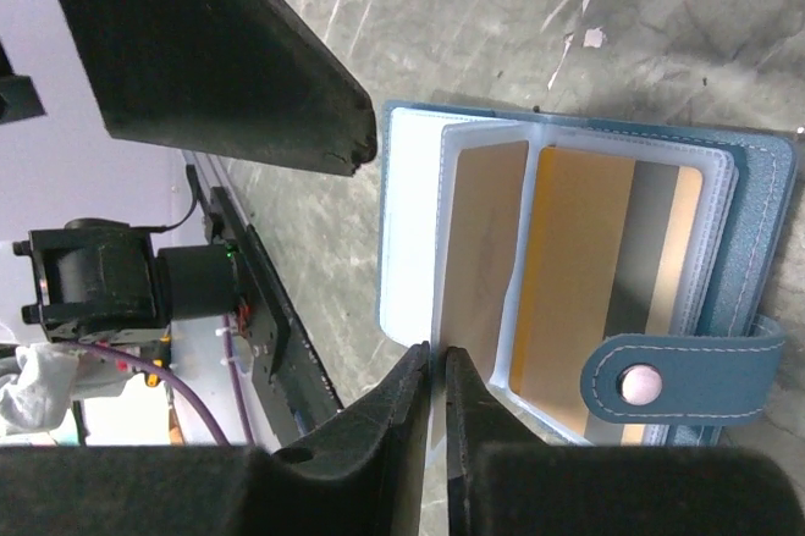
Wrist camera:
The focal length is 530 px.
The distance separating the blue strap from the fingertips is 7.1 centimeters.
